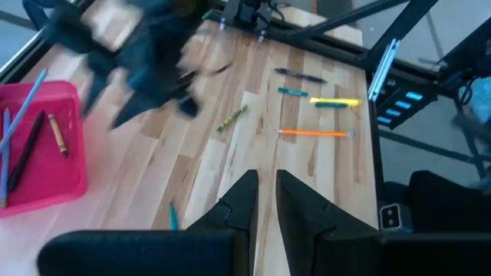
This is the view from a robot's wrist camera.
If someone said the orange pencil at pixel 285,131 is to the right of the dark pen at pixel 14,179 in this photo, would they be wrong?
no
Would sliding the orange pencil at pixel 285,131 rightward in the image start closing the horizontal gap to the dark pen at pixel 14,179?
no
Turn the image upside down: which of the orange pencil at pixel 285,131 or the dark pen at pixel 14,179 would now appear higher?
the dark pen
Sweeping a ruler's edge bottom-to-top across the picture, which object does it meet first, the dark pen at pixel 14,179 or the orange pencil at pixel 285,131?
the dark pen
